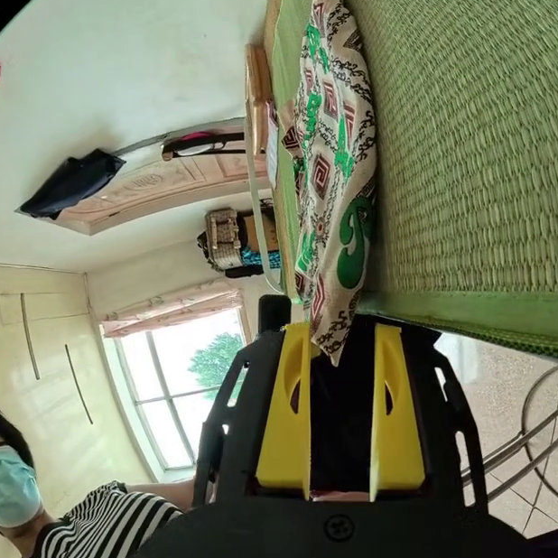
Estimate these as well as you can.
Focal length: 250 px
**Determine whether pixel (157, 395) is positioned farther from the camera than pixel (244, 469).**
yes

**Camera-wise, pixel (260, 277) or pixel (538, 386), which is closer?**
pixel (538, 386)

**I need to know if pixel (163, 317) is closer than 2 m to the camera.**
no

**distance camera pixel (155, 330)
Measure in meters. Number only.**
3.23

